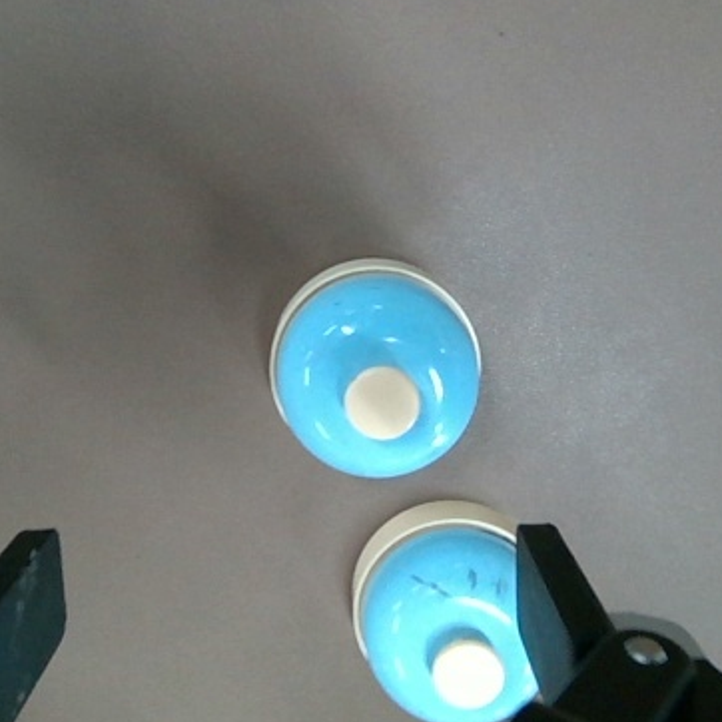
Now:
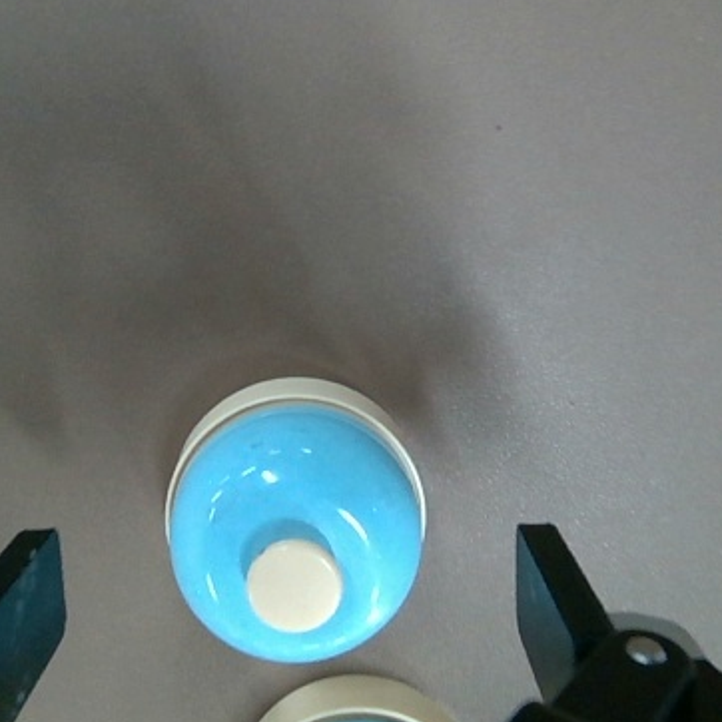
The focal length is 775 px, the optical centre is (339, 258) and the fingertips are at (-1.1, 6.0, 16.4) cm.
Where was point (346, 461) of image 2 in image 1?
[409, 309]
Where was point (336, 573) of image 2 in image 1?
[413, 388]
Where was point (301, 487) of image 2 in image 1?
[376, 332]
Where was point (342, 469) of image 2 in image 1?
[406, 315]
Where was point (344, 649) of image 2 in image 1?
[428, 460]
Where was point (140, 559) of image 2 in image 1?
[255, 423]
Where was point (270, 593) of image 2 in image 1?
[365, 410]
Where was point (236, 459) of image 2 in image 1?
[321, 322]
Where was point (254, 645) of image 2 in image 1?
[356, 461]
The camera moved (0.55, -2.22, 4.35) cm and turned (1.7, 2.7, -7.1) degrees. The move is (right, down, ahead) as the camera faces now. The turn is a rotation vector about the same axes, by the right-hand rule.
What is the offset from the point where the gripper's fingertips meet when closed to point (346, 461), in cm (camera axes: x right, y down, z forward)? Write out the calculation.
In image 1: (409, 309)
Lens distortion: small
Corrected for the turn = (409, 309) rotated by (-1.7, -2.7, 7.1) degrees = (364, 338)
Parallax in y = 338 − 461 = -123 px
Pixels from centre = 338 − 258 = 80 px
Depth = (focal length × move down − pixels from centre × move ahead) ÷ parallax = (775 × (-2.22) − 80 × 4.35) ÷ (-123) = (-1720.5 − 348) ÷ (-123) = -2068.5 ÷ (-123) = 16.8 cm
Right of the camera = (x − centre x) × depth ÷ focal length = (346 − 339) × 16.8 ÷ 775 = 0.2 cm
Down from the camera = (y − centre y) × depth ÷ focal length = (461 − 258) × 16.8 ÷ 775 = 4.4 cm
From the fingertips = (right, down, depth) − fingertips = (0.2, 4.4, 16.8) − (-1.1, 6.0, 16.4) = (1.3, -1.6, 0.4) cm
Would the fingertips close on that exact spot? maybe
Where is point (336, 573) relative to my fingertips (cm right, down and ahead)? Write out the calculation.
In image 1: (413, 388)
Lens distortion: small
Corrected for the turn = (413, 388) rotated by (-1.7, -2.7, 7.1) degrees = (359, 417)
Parallax in y = 417 − 573 = -156 px
Pixels from centre = 417 − 258 = 159 px
Depth = (focal length × move down − pixels from centre × move ahead) ÷ parallax = (775 × (-2.22) − 159 × 4.35) ÷ (-156) = (-1720.5 − 691.65) ÷ (-156) = -2412.15 ÷ (-156) = 15.5 cm
Right of the camera = (x − centre x) × depth ÷ focal length = (336 − 339) × 15.5 ÷ 775 = -0.1 cm
Down from the camera = (y − centre y) × depth ÷ focal length = (573 − 258) × 15.5 ÷ 775 = 6.3 cm
From the fingertips = (right, down, depth) − fingertips = (-0.1, 6.3, 15.5) − (-1.1, 6.0, 16.4) = (1.0, 0.3, -0.9) cm
Would the fingertips close on that exact spot? yes
